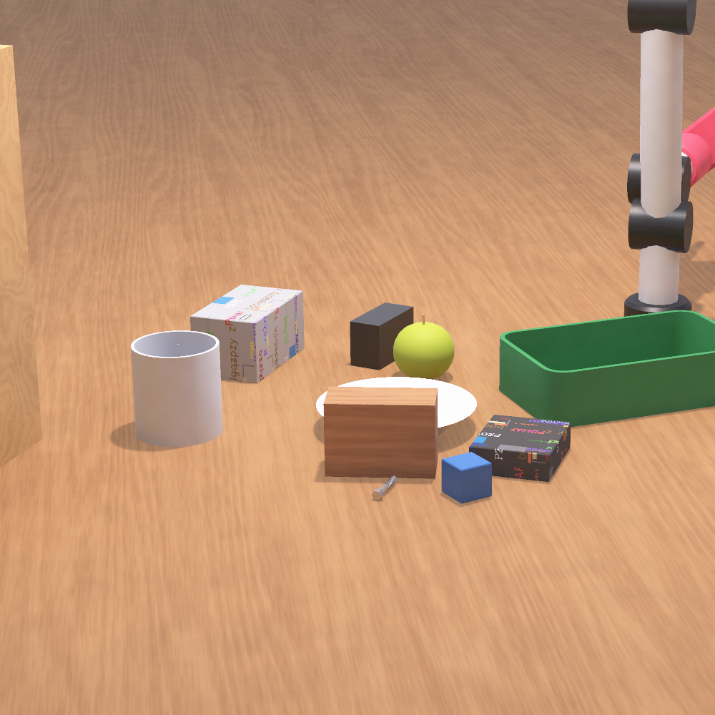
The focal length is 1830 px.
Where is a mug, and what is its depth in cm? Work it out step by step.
Position in the image: (176, 388)
Opposite edges: (133, 390), (220, 386)
Apparent size = sqrt((220 - 133)**2 + (390 - 386)**2) = 87 px
Physical size ~ 8.2 cm
Distance = focal length * physical size / apparent size = 1830 * 8.2 / 87 = 172.5 cm
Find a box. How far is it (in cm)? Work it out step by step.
Position in the image: (523, 446)
Opposite edges: (471, 443), (566, 452)
Apparent size = sqrt((566 - 471)**2 + (452 - 443)**2) = 95 px
Physical size ~ 9.1 cm
Distance = focal length * physical size / apparent size = 1830 * 9.1 / 95 = 175.3 cm
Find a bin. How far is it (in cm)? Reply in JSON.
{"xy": [612, 382], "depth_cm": 175.6}
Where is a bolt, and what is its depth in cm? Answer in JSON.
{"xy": [383, 489], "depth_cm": 159.9}
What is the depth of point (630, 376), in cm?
176.1
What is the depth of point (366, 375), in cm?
190.8
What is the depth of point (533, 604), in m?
1.40
